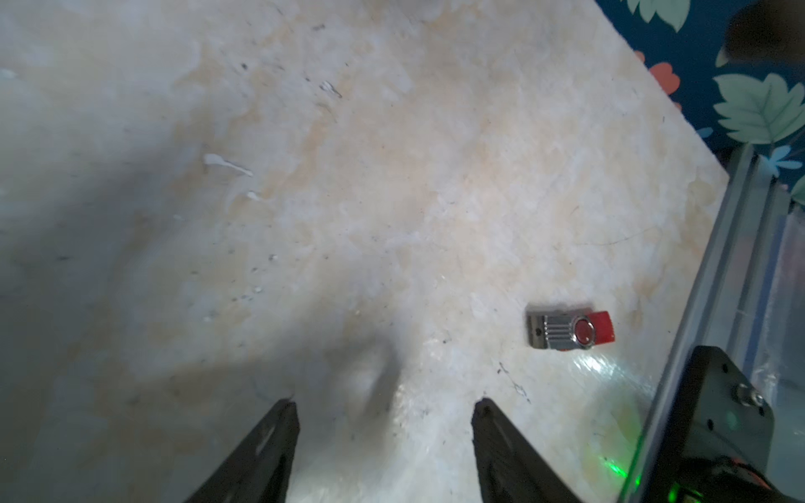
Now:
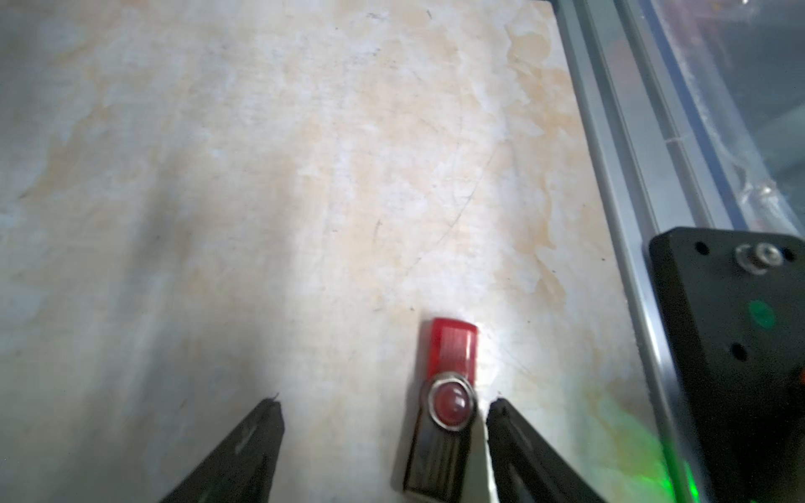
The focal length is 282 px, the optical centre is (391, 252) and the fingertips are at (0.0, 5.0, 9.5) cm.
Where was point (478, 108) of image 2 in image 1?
[657, 197]
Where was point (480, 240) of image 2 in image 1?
[618, 263]
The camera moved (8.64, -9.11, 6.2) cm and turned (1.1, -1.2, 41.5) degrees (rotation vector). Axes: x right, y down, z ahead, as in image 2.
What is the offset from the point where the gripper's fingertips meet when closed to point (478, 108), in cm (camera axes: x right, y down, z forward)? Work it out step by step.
In image 1: (657, 197)
Lens distortion: small
Without the rotation = (657, 197) rotated by (-1.1, 1.2, -41.5) degrees = (562, 36)
Disparity in x = 562 - 478 = 84 px
Pixels from centre = 562 - 391 = 171 px
Depth = (focal length * move right - pixels from centre * move ahead) / disparity = (282 * 8.64 - 171 * 6.2) / 84 = (2436.48 - 1060.2) / 84 = 1376.28 / 84 = 16.4 cm
Right of the camera ~ 5.1 cm
Down from the camera ~ -7.9 cm
From the fingertips = (right, down, depth) - fingertips = (5.1, -7.9, 16.4) - (0.0, 5.0, 9.5) = (5.1, -12.9, 6.9) cm
Between the fingers? no
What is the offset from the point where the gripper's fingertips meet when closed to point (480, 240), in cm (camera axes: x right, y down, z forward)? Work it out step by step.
In image 1: (618, 263)
Lens distortion: small
Without the rotation = (618, 263) rotated by (-1.1, 1.2, -41.5) degrees = (578, 111)
Disparity in y = 111 - 240 = -129 px
Pixels from centre = 111 - 252 = -141 px
Depth = (focal length * move down - pixels from centre * move ahead) / disparity = (282 * (-9.11) - (-141) * 6.2) / (-129) = (-2569.02 - (-874.2)) / (-129) = -1694.82 / (-129) = 13.1 cm
Right of the camera = (x - centre x) * depth / focal length = (480 - 391) * 13.1 / 282 = 4.1 cm
Down from the camera = (y - centre y) * depth / focal length = (240 - 252) * 13.1 / 282 = -0.6 cm
From the fingertips = (right, down, depth) - fingertips = (4.1, -0.6, 13.1) - (0.0, 5.0, 9.5) = (4.1, -5.6, 3.6) cm
Between the fingers? no
